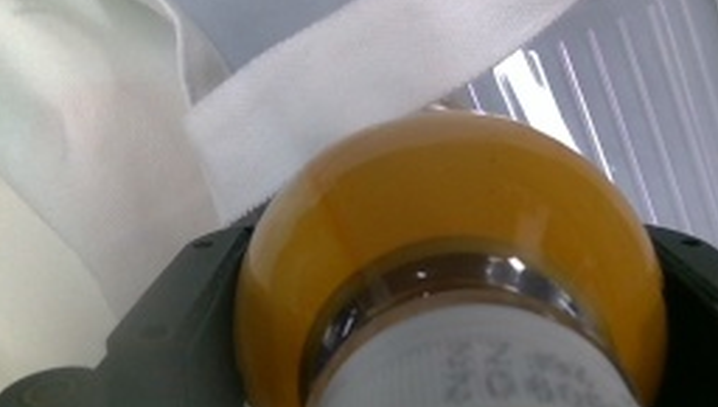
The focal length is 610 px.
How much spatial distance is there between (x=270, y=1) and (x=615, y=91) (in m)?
0.118

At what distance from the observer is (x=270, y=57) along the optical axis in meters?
0.115

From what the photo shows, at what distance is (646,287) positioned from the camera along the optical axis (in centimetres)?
8.2

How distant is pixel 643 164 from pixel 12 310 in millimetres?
237

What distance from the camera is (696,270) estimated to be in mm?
85

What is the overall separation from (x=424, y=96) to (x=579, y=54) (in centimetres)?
10.7

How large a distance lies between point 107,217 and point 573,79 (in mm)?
147

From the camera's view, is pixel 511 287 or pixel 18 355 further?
pixel 18 355

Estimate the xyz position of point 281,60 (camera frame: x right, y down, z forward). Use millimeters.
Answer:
(-14, -26, 115)

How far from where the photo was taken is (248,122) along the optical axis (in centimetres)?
12.0

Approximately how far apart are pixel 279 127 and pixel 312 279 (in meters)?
0.048

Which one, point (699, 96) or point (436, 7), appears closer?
point (436, 7)

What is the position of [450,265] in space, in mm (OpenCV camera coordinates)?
(11, 7, 72)

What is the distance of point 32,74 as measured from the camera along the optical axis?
15.0cm

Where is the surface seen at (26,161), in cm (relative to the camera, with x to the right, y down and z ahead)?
(-8.5, -1.1, 15.9)

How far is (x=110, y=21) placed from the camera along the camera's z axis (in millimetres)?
166

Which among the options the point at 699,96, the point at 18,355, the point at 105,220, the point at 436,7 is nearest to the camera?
the point at 436,7

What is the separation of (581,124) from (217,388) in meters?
0.160

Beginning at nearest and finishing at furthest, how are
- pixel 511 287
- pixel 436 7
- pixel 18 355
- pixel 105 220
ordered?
pixel 511 287 → pixel 436 7 → pixel 105 220 → pixel 18 355

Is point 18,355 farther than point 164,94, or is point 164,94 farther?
point 18,355

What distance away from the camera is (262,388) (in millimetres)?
84

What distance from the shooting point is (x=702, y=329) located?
7.9 cm

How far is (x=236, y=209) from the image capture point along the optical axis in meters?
0.121
